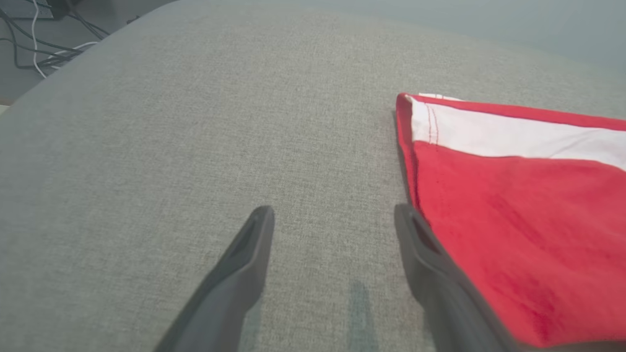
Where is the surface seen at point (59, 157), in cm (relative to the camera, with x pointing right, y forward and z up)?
(-14.8, 18.6, 1.1)

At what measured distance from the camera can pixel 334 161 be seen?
18.6 centimetres

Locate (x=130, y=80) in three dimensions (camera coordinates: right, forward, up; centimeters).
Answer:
(-13.8, 23.8, 7.2)

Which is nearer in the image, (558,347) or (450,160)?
(558,347)

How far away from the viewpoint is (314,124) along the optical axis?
20.7 centimetres

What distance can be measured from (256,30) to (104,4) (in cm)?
155.9

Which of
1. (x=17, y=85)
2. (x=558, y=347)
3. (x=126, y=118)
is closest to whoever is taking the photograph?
(x=558, y=347)

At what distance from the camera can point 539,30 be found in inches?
22.35

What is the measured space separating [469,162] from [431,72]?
0.123 m

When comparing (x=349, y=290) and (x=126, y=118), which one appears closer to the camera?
(x=349, y=290)

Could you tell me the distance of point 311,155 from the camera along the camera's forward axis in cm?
18.9

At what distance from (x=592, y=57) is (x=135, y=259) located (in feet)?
2.806

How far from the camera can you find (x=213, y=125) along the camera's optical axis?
0.669ft

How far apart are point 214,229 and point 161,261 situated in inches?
1.04

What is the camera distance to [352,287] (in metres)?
0.141

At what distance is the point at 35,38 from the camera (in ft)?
3.534

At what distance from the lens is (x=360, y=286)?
0.464 ft

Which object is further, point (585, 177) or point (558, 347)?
point (585, 177)

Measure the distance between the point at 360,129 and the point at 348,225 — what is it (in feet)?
0.247

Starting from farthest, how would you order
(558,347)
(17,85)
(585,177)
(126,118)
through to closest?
(17,85)
(126,118)
(585,177)
(558,347)

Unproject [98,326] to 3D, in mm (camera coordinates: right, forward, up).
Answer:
(-88, 131, -62)

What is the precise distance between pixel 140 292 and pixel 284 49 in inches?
8.67

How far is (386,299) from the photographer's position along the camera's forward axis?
13.8cm
